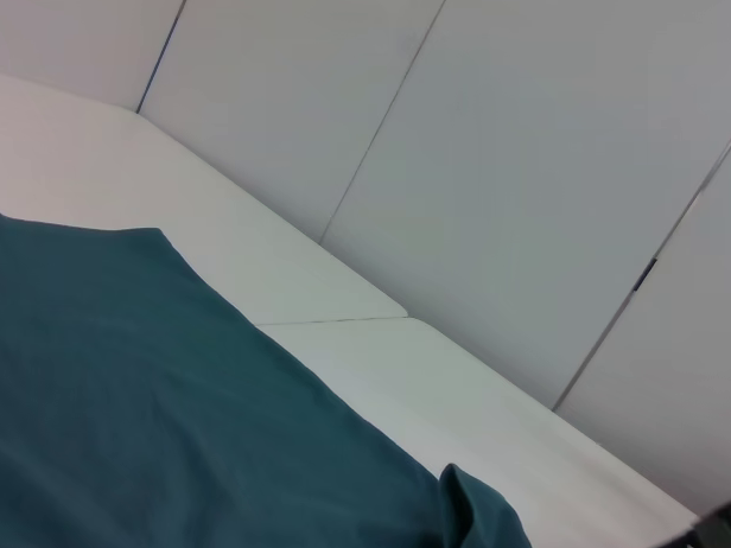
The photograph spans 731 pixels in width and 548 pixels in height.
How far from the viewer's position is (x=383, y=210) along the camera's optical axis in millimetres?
957

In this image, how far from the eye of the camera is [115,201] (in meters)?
0.734

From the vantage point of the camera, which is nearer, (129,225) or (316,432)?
(316,432)

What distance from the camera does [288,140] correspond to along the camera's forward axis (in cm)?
103.2

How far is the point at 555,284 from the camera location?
84.4cm

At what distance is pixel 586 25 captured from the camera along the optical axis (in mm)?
828

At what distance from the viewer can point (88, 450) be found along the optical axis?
1.209ft

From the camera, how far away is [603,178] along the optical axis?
0.820 m

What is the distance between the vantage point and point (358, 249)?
974 millimetres

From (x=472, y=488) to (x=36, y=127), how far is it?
2.126 feet

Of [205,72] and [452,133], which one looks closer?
[452,133]

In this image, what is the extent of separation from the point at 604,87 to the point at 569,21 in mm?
89

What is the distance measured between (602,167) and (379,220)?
0.947 ft

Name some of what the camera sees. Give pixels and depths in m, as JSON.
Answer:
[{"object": "table", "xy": [380, 369], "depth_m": 0.674}]

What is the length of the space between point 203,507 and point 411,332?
0.478m

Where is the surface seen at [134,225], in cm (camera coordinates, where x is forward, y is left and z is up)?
(69.6, 22.1, 4.6)

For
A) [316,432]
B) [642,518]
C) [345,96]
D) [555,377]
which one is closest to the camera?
[316,432]

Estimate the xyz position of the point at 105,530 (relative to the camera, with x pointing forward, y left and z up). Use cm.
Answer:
(32.0, 11.5, -11.4)
